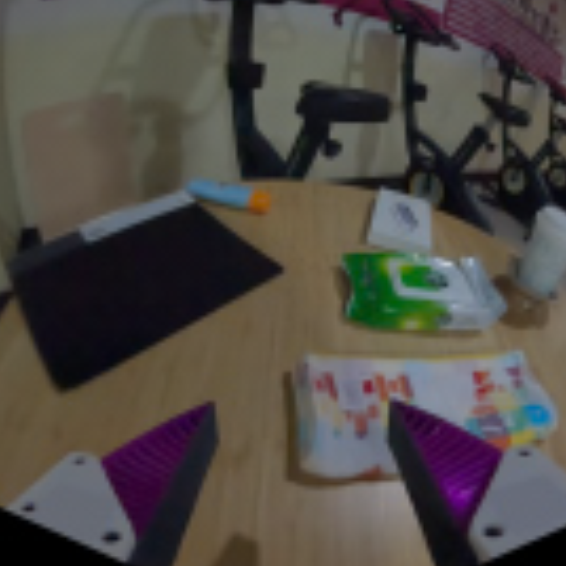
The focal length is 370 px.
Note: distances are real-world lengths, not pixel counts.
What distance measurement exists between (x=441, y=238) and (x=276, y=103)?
5.422 ft

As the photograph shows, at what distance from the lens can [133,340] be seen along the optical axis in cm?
36.3

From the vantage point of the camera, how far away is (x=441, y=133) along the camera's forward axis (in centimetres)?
269.6

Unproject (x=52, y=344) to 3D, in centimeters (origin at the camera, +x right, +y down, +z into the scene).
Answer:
(-24.6, 6.7, 33.4)

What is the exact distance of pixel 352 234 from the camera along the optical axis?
1.956 feet

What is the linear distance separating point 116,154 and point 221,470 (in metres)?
1.184

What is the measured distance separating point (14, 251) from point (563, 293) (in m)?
2.032

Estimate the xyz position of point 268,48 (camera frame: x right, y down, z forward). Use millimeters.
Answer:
(-96, -1248, 1693)

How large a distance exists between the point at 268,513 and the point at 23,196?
1.948 metres

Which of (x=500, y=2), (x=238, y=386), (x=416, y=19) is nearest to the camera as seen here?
(x=238, y=386)

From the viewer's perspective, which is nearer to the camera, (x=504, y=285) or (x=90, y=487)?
(x=90, y=487)

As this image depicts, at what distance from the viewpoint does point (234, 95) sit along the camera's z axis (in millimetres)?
1357

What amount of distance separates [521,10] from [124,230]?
12.738ft

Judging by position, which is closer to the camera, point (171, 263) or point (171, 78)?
point (171, 263)

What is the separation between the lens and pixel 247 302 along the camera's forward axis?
439 millimetres

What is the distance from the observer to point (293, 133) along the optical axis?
83.29 inches

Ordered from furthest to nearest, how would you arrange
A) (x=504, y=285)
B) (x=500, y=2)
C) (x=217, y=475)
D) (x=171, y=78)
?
(x=500, y=2)
(x=171, y=78)
(x=504, y=285)
(x=217, y=475)

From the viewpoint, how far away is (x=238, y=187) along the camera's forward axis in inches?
24.41

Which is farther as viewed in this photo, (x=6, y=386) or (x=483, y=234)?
(x=483, y=234)

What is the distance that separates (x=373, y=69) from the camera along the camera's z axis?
205.3cm

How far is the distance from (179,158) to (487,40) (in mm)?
2692

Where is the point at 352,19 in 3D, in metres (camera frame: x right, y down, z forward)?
(0.391, -1.561, 1.753)

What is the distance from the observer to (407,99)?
1871mm
